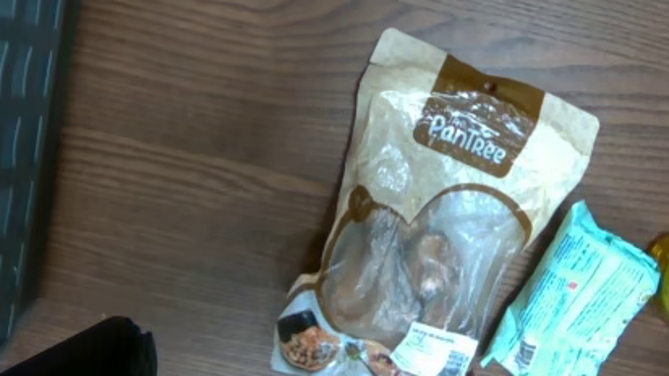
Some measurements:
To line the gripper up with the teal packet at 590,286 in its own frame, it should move 12.1 centimetres to the right and 14.6 centimetres down.
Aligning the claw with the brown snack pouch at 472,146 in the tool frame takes 4.4 centimetres to the right and 6.4 centimetres down.
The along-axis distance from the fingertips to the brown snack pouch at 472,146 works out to 23.2 centimetres.
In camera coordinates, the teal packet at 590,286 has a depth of 33.6 centimetres.
